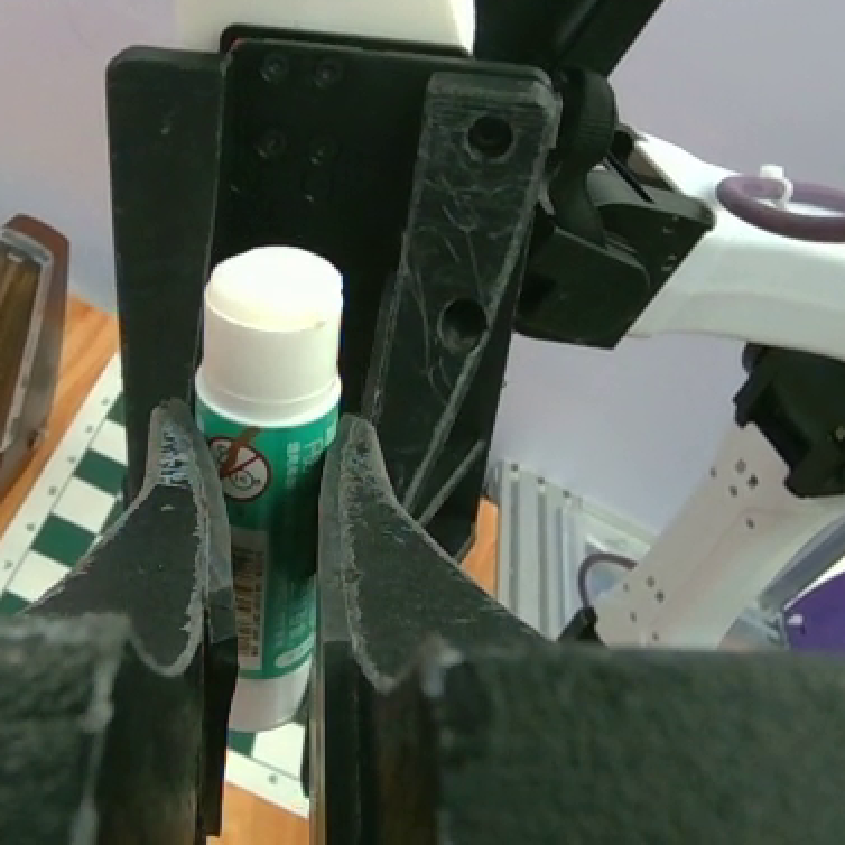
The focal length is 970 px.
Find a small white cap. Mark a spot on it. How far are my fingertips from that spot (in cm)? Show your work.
Where the fingertips would meet: at (281, 430), depth ≈ 14.9 cm
Small white cap: at (276, 290), depth ≈ 11.9 cm
Forward = object depth − fingertip depth = 11.9 − 14.9 = -3.0 cm
Right of the fingertips ≈ 0.0 cm
Down from the fingertips ≈ -2.1 cm
Straight-line distance = √(forward² + right² + down²) = √((-3.0)² + 0.0² + (-2.1)²) = 3.7 cm
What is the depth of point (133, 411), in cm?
17.7
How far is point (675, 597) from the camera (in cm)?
56.8
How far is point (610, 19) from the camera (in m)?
0.256
